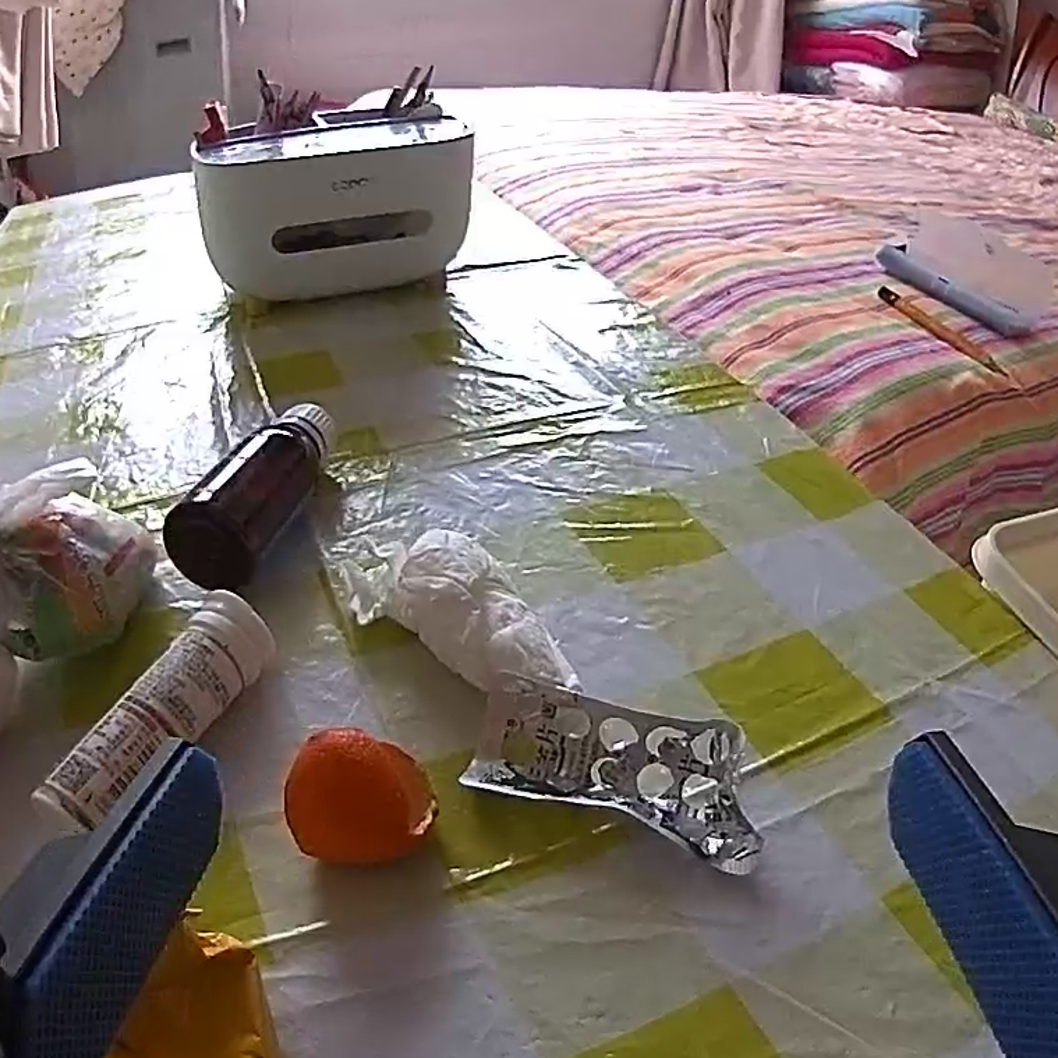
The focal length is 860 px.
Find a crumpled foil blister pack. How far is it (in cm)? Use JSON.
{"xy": [618, 763], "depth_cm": 26.0}
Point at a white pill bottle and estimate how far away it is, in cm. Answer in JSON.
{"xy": [158, 714], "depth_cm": 25.1}
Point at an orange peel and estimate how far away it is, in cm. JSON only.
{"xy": [360, 798], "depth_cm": 22.9}
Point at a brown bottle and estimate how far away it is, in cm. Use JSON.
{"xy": [248, 498], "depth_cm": 33.1}
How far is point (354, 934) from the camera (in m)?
0.22
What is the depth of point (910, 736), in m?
0.29
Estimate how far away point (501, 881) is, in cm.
24.1
